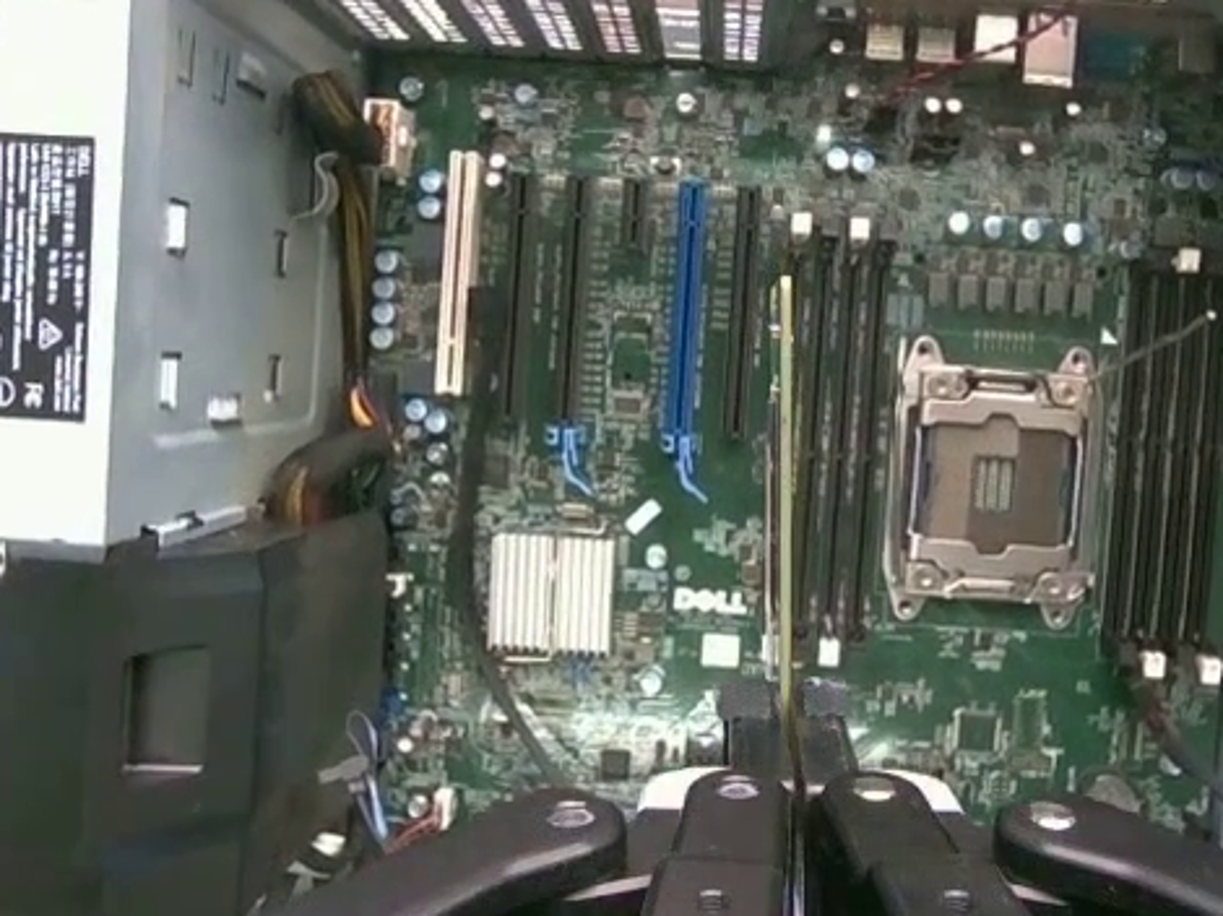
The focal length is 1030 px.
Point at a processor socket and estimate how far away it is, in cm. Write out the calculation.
Location: (995, 456)
Edge pixels: (988, 600), (996, 371)
Span in pixels = √((996 - 988)² + (600 - 371)²) = 229 px
Physical span ≈ 8.3 cm
Depth = focal length × physical span / span in pixels = 1030 × 8.3 / 229 = 37.3 cm
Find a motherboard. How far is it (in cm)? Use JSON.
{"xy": [948, 313], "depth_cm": 37.2}
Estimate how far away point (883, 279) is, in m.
0.368
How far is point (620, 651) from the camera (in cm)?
37.7
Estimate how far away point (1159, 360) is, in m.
0.370
